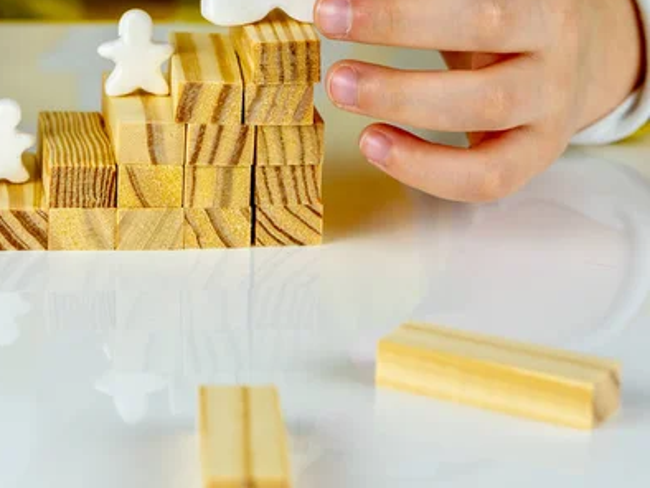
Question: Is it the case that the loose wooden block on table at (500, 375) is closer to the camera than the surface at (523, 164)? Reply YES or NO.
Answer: YES

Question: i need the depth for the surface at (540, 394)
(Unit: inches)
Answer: 13.5 in

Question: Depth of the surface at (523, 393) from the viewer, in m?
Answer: 0.344 m

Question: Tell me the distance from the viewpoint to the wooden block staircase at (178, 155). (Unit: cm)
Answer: 42.8 cm

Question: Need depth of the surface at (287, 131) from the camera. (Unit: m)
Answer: 0.428 m

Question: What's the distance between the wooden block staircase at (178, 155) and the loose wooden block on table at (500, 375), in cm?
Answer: 10.8 cm

